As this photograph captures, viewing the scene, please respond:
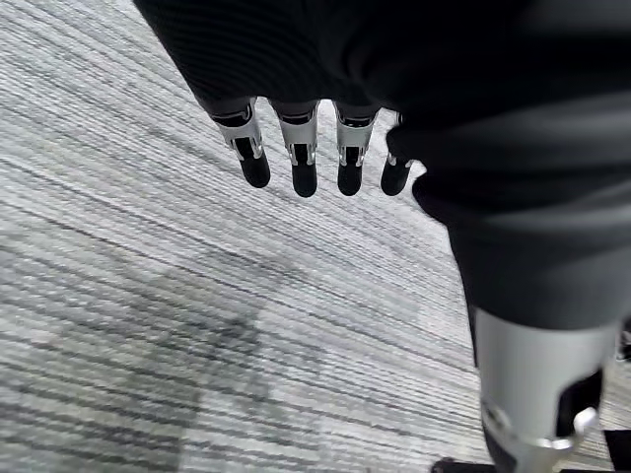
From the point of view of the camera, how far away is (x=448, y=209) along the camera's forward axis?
61mm

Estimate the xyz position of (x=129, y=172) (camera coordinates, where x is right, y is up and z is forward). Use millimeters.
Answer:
(-159, 67, 256)

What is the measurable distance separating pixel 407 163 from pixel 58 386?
23.3 cm

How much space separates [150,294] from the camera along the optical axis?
22.3 centimetres

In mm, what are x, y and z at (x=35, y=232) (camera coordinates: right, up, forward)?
(-188, 15, 203)

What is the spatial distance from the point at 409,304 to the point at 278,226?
0.181 meters

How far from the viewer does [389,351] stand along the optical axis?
1.043ft

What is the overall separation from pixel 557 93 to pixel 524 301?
0.120 ft

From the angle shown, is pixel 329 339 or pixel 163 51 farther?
pixel 163 51

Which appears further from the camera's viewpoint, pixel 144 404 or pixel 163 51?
pixel 163 51

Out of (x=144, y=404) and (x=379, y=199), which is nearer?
(x=144, y=404)

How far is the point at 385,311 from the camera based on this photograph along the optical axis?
33.9 cm

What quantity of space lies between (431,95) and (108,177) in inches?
10.65

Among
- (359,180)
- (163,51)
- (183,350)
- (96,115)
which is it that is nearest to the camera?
(359,180)

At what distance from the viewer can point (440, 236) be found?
476 mm

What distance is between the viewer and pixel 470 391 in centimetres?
35.4

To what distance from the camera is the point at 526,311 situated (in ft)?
0.201

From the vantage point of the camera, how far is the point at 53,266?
0.656 feet

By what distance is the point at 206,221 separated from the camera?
27.3 cm

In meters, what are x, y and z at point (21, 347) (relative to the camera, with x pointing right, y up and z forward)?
(-0.171, -0.053, 0.174)

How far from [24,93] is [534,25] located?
0.342 metres

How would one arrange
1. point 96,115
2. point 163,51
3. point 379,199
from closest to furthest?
point 96,115 → point 163,51 → point 379,199

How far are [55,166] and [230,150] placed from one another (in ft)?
0.479
